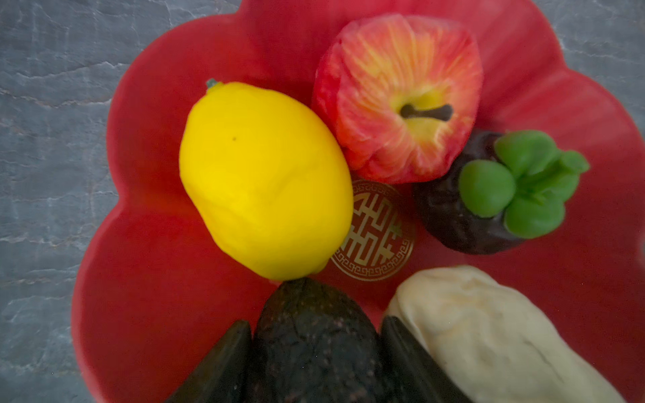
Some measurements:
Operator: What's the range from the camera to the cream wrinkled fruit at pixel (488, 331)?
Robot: 82 millimeters
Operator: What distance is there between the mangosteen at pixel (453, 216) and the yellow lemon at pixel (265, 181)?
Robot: 88 millimeters
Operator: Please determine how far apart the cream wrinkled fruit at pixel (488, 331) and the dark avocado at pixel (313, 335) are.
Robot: 64 millimeters
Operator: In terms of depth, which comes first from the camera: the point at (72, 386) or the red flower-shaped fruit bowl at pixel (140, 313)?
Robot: the red flower-shaped fruit bowl at pixel (140, 313)
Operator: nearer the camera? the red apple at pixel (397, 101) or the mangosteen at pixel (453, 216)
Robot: the red apple
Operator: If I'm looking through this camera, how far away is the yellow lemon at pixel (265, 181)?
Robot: 81 millimeters
